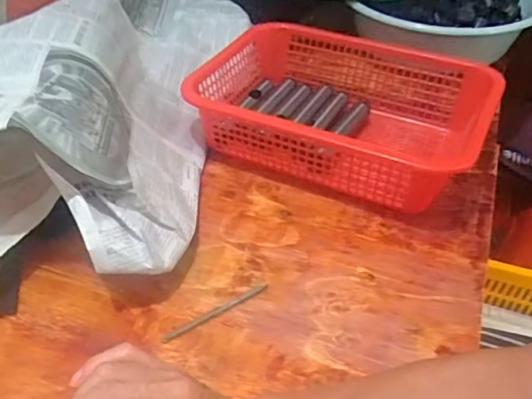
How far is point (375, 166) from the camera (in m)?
0.613
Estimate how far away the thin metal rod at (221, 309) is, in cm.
50.6
